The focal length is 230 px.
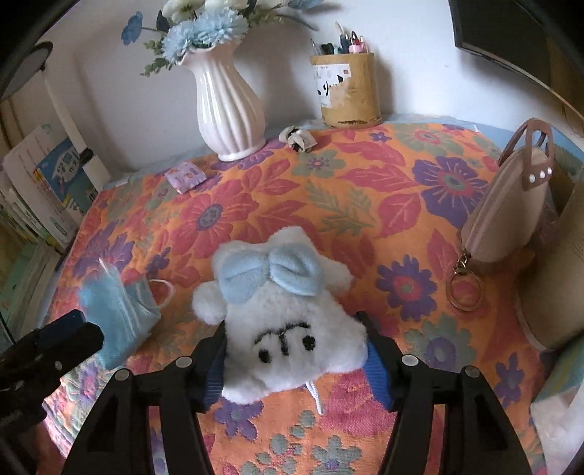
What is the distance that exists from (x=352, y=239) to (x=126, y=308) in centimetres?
18.2

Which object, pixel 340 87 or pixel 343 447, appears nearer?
pixel 343 447

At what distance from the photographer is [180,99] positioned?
0.30 meters

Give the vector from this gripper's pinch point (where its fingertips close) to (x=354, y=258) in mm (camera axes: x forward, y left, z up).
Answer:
(21, -40, 37)

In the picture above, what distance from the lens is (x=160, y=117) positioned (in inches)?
12.63

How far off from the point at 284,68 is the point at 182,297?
367mm

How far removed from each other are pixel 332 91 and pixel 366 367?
0.32 metres

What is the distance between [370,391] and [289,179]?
0.664 feet

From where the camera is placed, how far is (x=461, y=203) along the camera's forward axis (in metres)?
0.16

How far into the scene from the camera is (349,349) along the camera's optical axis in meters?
0.09

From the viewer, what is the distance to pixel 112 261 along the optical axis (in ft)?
0.70

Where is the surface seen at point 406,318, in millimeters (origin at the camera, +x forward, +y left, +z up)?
(117, -65, -35)

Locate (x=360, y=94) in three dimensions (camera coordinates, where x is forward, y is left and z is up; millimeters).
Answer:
(238, -90, 225)

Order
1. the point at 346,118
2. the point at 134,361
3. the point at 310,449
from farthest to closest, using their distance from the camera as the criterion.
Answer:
the point at 346,118, the point at 134,361, the point at 310,449

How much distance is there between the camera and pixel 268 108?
33.1 centimetres

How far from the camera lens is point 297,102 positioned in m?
0.32

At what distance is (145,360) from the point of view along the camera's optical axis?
5.09 inches

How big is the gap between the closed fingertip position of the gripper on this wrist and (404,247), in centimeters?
9.0

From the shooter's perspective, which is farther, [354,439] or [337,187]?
[337,187]

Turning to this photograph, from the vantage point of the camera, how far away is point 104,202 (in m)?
0.32

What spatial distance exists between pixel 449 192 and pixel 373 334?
0.17 meters

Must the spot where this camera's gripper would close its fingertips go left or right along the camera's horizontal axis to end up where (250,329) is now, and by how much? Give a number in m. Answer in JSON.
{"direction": "left", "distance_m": 0.020}

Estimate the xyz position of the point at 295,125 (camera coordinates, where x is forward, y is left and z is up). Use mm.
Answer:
(326, -2, 219)

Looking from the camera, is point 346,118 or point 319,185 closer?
point 319,185

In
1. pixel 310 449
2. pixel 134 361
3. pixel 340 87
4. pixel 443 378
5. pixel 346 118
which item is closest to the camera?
pixel 443 378

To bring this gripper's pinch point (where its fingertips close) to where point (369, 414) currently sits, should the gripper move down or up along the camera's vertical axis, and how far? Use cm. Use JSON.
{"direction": "down", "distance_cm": 4.2}

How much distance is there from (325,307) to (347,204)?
0.378ft
